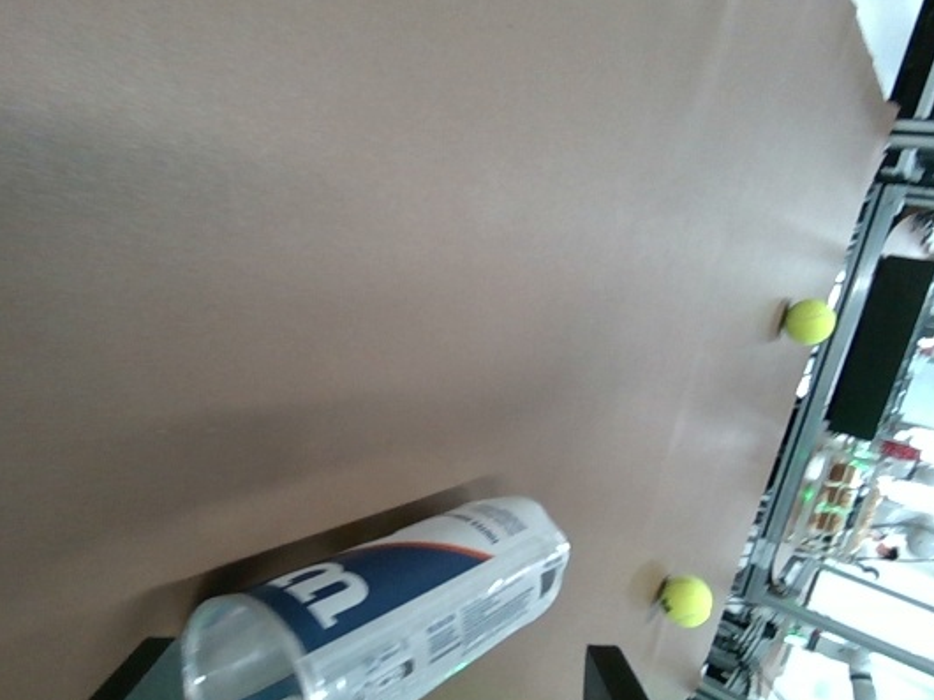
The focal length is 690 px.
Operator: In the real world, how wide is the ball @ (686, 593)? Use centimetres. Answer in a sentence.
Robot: The estimated width of the ball @ (686, 593) is 6.9 centimeters.
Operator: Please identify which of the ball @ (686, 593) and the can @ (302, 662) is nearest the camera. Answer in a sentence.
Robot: The nearer to the camera, of the ball @ (686, 593) and the can @ (302, 662), is the can.
